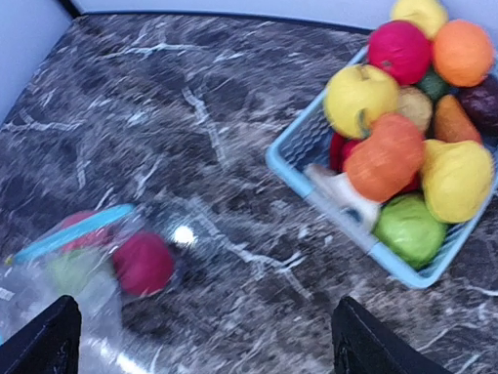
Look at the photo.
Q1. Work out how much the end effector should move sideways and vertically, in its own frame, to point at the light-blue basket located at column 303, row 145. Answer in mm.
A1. Right by 109 millimeters; down by 69 millimeters.

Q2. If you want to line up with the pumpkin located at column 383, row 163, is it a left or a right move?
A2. Right.

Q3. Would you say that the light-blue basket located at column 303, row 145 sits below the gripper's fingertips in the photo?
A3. No.

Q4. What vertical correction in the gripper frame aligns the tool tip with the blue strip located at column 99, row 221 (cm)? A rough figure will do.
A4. Down by 10 centimeters.

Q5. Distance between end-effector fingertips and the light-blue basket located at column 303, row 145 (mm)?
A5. About 304 millimeters.

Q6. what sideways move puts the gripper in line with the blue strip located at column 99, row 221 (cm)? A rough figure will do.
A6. Left by 10 centimeters.

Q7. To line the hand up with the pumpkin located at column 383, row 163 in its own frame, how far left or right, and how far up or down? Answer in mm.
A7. Right by 140 millimeters; down by 27 millimeters.

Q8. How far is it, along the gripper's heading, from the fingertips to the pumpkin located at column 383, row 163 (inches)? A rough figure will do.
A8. About 6 inches.

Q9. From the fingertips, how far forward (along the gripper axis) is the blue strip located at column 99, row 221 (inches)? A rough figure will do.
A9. About 7 inches.

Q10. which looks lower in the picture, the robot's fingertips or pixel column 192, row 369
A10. Pixel column 192, row 369.

